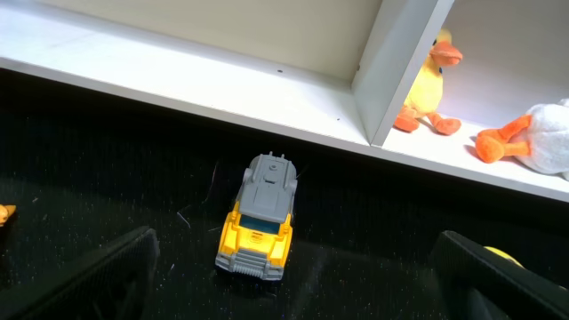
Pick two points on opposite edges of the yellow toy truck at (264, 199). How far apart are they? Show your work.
True size ≈ 10.9 cm
Edge pixels: (247, 274), (275, 157)
Apparent size = √((275 − 247)² + (274 − 157)²) = 120 px
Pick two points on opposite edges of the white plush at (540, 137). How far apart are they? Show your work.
True size ≈ 7.5 cm
Edge pixels: (540, 104), (540, 172)
Apparent size = 172 − 104 = 68 px
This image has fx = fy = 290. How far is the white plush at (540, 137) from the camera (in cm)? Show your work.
Depth = focal length × true size / apparent size = 290 × 7.5 / 68 = 32.0 cm
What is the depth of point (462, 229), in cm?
36.4
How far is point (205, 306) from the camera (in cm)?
22.0
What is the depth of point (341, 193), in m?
0.37
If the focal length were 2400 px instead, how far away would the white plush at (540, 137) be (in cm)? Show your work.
Depth = focal length × true size / apparent size = 2400 × 7.5 / 68 = 264.7 cm
